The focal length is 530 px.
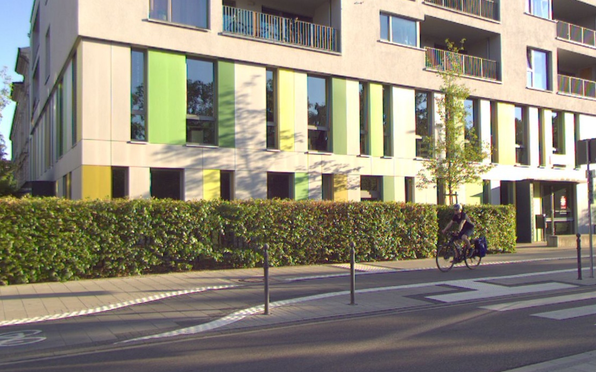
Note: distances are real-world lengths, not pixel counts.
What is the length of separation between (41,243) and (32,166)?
25.6 meters

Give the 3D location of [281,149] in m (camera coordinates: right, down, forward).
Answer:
(-0.60, -1.32, 19.67)

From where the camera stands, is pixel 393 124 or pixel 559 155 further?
pixel 559 155

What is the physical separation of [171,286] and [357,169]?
1213 centimetres

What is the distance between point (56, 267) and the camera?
12.0m

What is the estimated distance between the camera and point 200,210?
13597mm

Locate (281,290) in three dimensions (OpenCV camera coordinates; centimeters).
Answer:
(-30, 191, 1004)

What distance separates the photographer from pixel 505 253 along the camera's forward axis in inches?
686

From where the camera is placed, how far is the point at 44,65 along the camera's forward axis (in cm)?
2539

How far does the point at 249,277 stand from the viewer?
1209 cm

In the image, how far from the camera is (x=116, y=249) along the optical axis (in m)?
12.6

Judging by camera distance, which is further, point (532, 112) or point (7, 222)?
point (532, 112)

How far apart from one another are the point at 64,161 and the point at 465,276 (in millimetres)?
14330

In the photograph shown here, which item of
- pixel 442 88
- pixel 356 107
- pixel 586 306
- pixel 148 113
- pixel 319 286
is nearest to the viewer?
pixel 586 306

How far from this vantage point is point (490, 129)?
84.7 ft

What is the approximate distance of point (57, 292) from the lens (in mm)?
9921

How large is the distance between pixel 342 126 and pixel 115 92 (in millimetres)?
8635

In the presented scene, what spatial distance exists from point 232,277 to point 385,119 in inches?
496

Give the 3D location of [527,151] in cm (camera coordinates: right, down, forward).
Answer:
(1174, -171, 2687)

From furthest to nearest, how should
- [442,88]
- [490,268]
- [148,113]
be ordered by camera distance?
1. [442,88]
2. [148,113]
3. [490,268]

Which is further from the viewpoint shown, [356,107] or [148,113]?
[356,107]

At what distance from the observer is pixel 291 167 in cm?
1981

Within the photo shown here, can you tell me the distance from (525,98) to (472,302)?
2079cm
